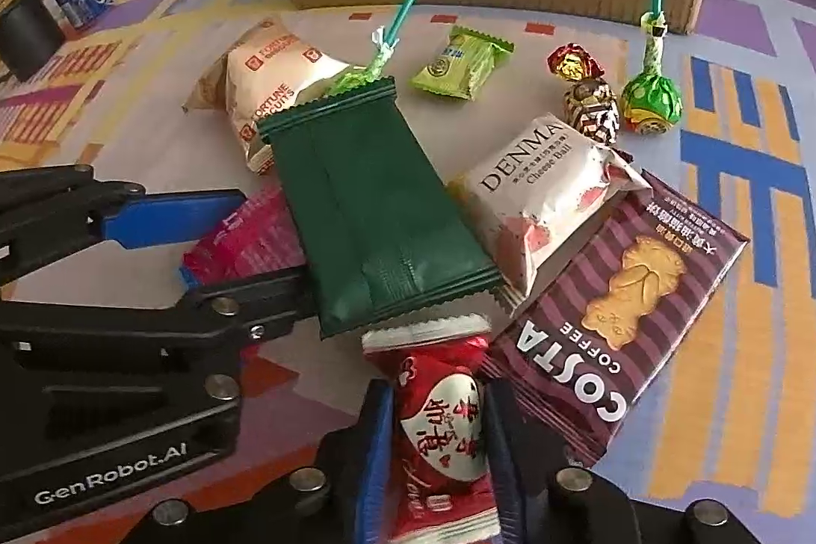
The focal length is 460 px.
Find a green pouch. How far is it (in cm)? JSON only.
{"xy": [372, 217], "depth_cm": 13.0}
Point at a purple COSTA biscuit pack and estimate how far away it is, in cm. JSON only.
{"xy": [619, 306], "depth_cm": 12.3}
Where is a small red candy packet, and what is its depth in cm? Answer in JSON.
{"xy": [441, 433], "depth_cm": 10.6}
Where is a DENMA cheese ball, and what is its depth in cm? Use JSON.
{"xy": [536, 194], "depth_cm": 12.4}
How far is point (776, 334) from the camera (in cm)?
11.9
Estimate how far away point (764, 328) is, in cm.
12.1
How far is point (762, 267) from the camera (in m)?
0.130
